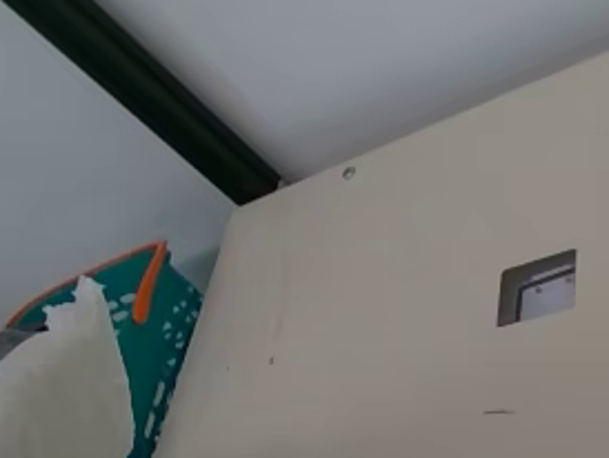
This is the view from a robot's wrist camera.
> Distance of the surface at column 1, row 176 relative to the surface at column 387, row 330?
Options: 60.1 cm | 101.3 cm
60.1 cm
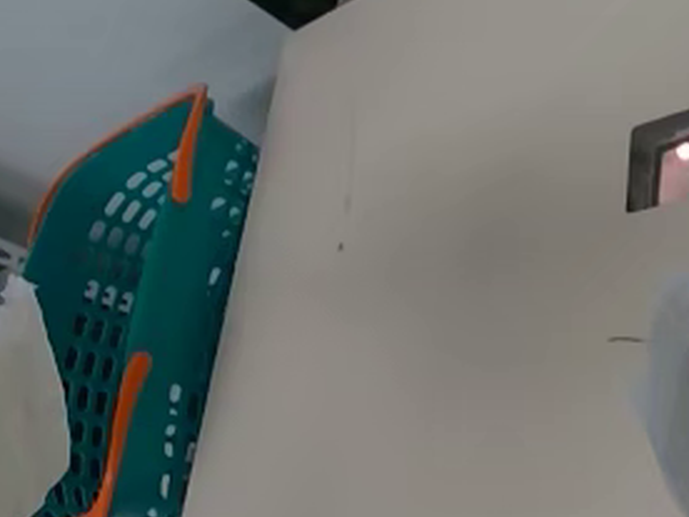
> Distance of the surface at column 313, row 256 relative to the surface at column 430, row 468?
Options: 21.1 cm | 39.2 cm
21.1 cm
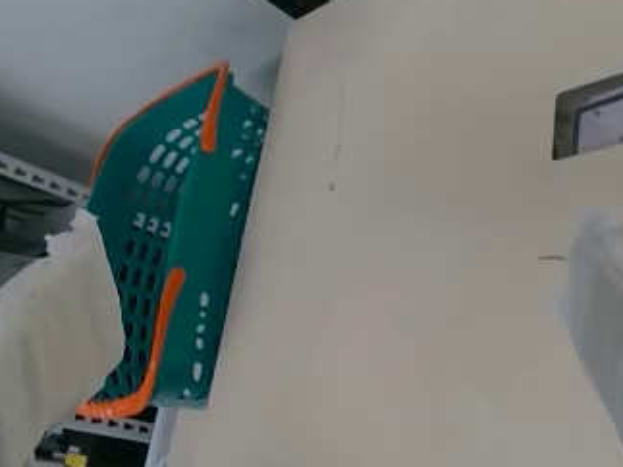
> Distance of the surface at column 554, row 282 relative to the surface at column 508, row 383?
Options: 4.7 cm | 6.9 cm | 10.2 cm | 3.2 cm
6.9 cm
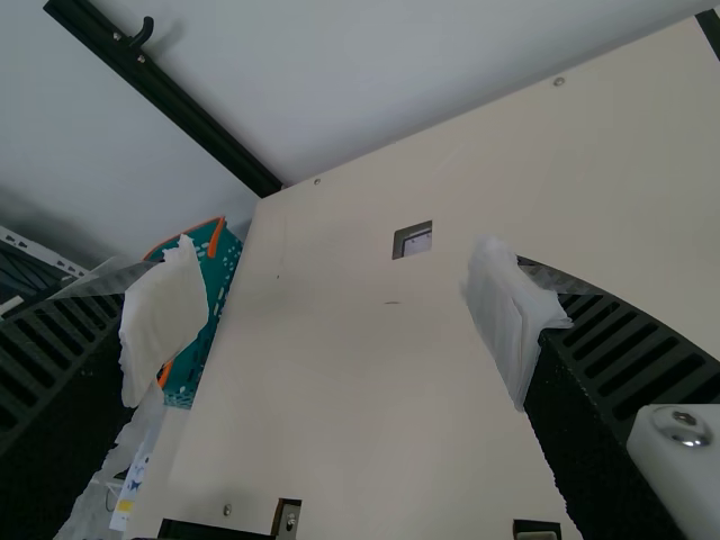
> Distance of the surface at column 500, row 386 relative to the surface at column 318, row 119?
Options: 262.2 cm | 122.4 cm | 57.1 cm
57.1 cm
